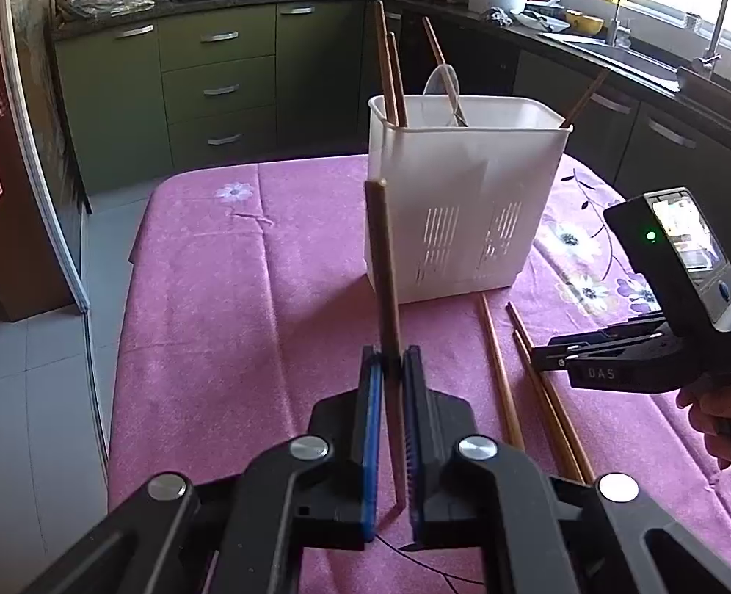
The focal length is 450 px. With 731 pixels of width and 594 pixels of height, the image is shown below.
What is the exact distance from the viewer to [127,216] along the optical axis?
163.3 cm

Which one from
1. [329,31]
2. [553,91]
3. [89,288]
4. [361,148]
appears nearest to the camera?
[553,91]

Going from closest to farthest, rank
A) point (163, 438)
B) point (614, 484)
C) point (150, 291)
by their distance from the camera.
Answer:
1. point (614, 484)
2. point (163, 438)
3. point (150, 291)

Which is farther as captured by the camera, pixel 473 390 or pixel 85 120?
pixel 85 120

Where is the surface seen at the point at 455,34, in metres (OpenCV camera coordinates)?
(0.281, -0.829, 1.238)

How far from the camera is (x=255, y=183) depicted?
0.50 m

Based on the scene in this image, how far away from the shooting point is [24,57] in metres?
0.85

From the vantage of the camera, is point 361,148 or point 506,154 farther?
point 361,148

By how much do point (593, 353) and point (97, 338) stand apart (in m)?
1.34

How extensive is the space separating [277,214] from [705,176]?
0.86 meters

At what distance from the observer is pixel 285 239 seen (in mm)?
426

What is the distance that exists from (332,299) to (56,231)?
109.5 centimetres

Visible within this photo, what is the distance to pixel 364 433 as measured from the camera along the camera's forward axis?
88 mm

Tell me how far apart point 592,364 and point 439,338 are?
0.449 ft

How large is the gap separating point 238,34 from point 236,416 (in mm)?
1632

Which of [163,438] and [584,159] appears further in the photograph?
[584,159]

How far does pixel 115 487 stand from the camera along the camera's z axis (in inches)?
9.31

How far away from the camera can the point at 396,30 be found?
4.882 ft

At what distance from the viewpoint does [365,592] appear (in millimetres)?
208

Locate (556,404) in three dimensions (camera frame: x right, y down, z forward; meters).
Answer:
(0.137, 0.080, 0.300)

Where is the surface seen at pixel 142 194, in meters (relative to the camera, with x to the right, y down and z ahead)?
(-0.949, -0.412, 1.712)

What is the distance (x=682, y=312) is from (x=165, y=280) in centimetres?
38.6

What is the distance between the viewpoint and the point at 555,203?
0.51 metres
